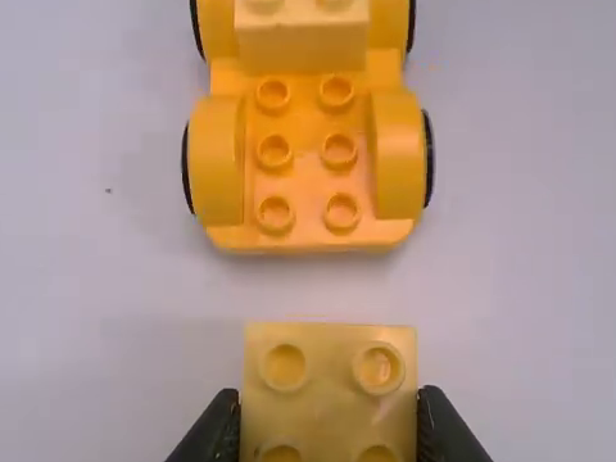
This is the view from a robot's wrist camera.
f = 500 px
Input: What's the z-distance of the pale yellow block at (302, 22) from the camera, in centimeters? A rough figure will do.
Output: 12 cm
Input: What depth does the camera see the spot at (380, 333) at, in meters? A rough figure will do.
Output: 0.09 m
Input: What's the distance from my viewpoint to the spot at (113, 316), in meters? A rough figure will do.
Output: 0.14 m
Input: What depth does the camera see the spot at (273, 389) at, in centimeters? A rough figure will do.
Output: 9 cm
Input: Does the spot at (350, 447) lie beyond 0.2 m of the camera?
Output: no
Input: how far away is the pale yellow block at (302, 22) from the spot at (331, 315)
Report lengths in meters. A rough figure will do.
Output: 0.07 m
